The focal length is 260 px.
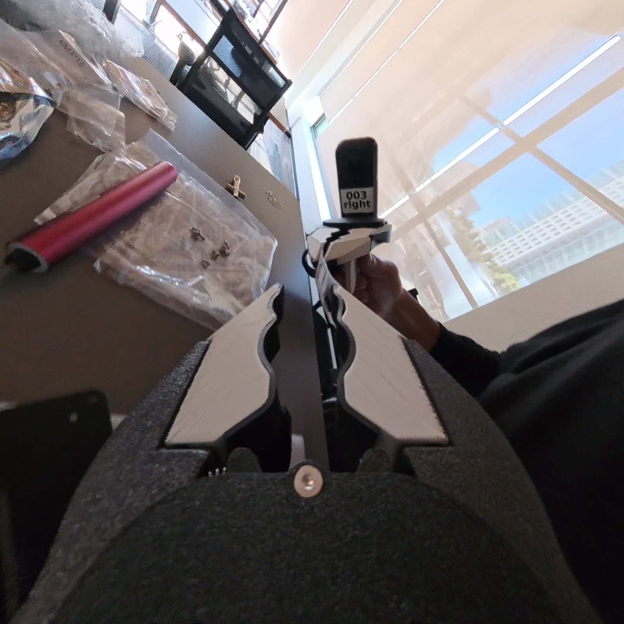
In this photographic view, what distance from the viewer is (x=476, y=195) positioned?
1.985 metres

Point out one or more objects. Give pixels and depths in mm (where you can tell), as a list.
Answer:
- red cylinder (91, 219): 172 mm
- table (60, 320): 148 mm
- window (506, 152)

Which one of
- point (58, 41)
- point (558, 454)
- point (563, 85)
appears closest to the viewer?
point (558, 454)

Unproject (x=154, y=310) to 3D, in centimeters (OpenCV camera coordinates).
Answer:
(-11.5, -0.1, 19.2)

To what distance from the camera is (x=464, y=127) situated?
2.183 metres

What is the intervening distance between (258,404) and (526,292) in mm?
1711

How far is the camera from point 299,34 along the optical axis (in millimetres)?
4185

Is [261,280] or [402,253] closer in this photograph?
[261,280]

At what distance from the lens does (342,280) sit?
10.44 inches

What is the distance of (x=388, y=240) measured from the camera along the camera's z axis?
267 millimetres

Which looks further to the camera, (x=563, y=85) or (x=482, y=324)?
(x=563, y=85)

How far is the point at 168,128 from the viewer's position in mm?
310

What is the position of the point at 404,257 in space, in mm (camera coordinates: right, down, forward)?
(799, -468, 2263)

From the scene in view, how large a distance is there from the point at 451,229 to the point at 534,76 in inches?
44.10

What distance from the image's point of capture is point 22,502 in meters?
0.106

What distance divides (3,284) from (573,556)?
34.6 cm

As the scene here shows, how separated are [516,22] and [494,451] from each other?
3495mm

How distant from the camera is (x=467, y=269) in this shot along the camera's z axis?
6.118 feet
